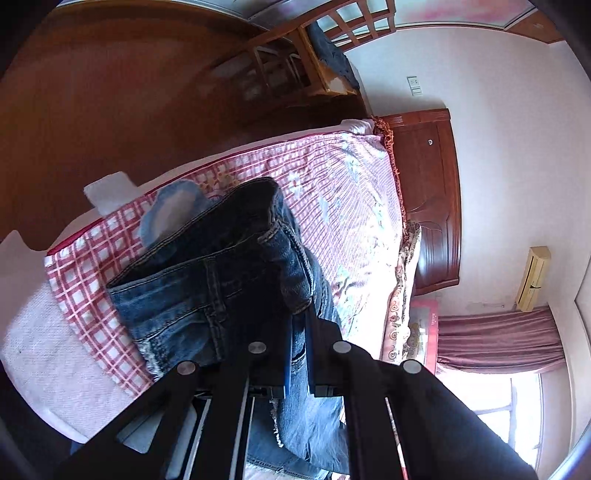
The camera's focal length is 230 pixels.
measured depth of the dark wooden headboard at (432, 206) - 1.660 m
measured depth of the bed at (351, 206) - 0.576 m
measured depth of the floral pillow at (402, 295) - 1.197 m
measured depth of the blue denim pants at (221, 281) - 0.179 m
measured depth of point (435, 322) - 1.733 m
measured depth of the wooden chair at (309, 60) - 0.622 m
